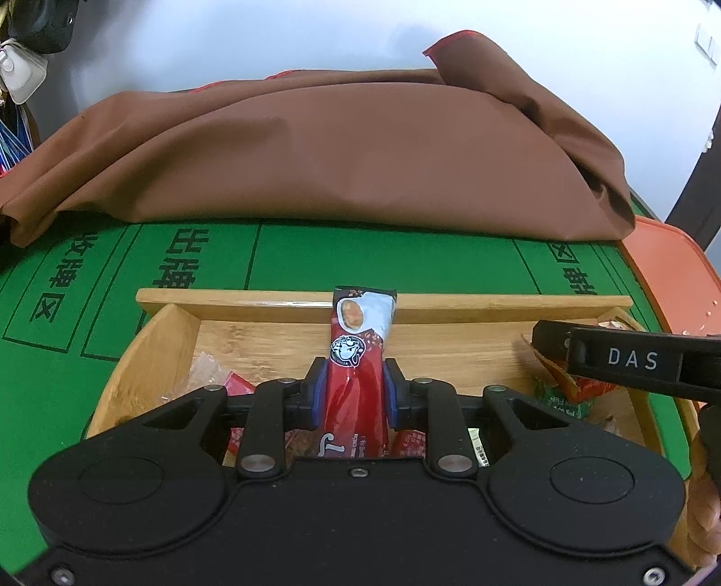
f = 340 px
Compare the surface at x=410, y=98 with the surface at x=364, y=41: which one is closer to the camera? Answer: the surface at x=410, y=98
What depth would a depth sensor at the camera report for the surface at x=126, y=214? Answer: 251 millimeters
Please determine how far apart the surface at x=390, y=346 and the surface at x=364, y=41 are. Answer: 690 millimeters
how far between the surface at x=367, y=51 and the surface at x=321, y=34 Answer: 109 millimeters
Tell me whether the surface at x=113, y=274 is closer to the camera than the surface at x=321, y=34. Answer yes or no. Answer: yes
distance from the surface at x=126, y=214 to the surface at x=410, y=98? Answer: 300 millimeters
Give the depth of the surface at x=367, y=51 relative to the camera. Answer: 610 millimeters
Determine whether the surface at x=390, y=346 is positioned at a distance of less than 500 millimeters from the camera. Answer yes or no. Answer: yes
